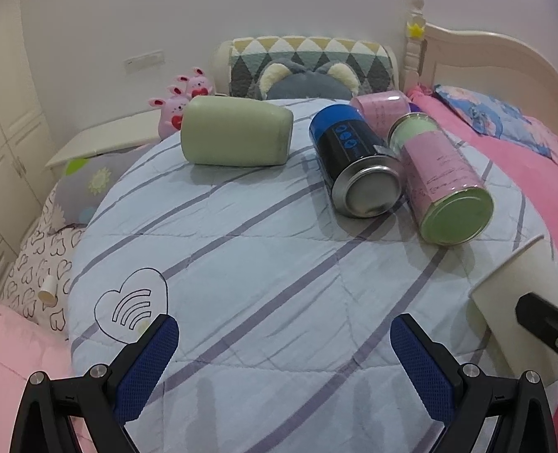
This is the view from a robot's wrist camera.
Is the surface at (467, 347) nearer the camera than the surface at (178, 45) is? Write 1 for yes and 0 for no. 1
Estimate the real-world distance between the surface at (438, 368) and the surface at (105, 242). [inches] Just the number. 9.9
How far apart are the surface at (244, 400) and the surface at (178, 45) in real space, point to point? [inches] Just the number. 53.2
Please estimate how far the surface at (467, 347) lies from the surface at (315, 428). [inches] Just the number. 4.4
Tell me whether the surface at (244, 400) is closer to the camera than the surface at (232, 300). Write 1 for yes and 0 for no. 1
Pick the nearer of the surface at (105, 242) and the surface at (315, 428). surface at (315, 428)
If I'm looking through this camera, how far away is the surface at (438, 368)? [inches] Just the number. 2.5
